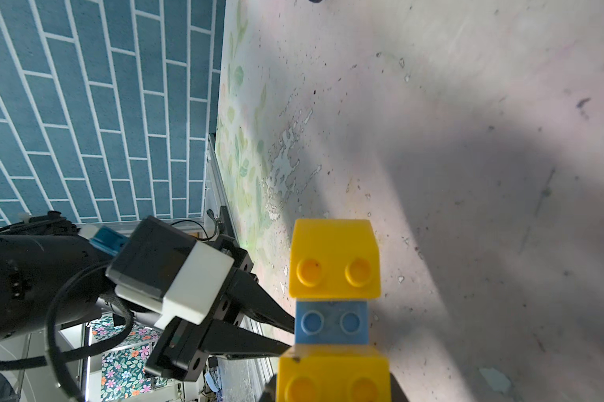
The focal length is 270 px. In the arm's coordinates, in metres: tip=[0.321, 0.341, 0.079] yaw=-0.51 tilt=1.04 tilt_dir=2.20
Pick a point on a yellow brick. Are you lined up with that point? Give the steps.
Yellow brick: at (332, 381)
Where the gripper would land if it went straight down: (444, 336)
Offset right in the picture ~ 0.018 m (as if seen from straight overhead; perspective puts the point's pixel left of the landing spot)
Offset up in the picture ~ 0.015 m (as if seen from straight overhead; perspective puts the point's pixel below the landing spot)
Picture right, in the arm's axes = (cos(yaw), sin(yaw)) = (cos(-0.51), sin(-0.51)) = (0.873, -0.488)
Picture up, in the arm's axes = (-sin(yaw), cos(yaw)) = (0.488, 0.873)
Move = offset right * picture right + offset up * picture up = 0.018 * (0.873, -0.488) + 0.015 * (0.488, 0.873) = (0.023, 0.004) m
Goal = tip + move = (0.321, 0.341) + (0.023, 0.004) = (0.344, 0.345) m
Length of the move = sqrt(0.023**2 + 0.004**2) = 0.023 m
Lined up (within 0.02 m)? 0.023 >= 0.02, so no
